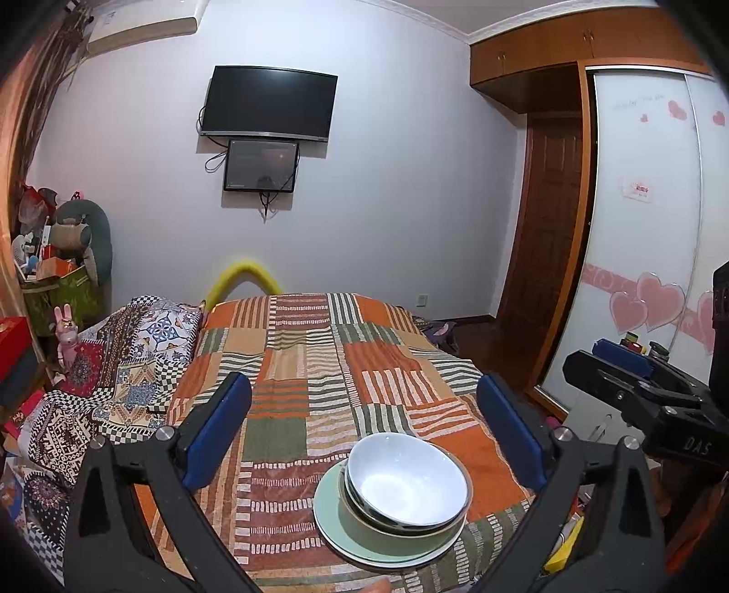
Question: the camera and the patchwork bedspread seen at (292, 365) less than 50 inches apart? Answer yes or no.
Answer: yes

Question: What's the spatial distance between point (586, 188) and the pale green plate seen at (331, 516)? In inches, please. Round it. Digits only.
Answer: 62

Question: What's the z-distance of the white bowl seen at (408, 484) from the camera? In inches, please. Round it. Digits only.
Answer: 12

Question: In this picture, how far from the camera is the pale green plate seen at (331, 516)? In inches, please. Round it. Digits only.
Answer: 10

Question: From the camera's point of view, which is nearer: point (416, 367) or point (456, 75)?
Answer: point (416, 367)

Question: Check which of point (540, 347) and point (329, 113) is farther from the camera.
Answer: point (540, 347)

